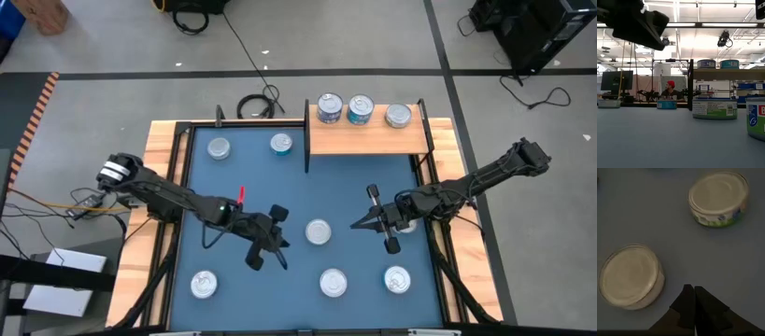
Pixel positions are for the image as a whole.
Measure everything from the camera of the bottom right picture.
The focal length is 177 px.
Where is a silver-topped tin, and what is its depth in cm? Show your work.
Position in the image: (631, 275)
Edges: (608, 302), (655, 255)
Size in pixels = sqrt((655 - 608)^2 + (302 - 255)^2) = 66 px
Real size: about 8.2 cm
Distance = focal length * real size / size in pixels = 177 * 8.2 / 66 = 22.0 cm
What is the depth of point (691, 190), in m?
0.260
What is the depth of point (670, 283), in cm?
24.6
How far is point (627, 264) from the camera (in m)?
0.233
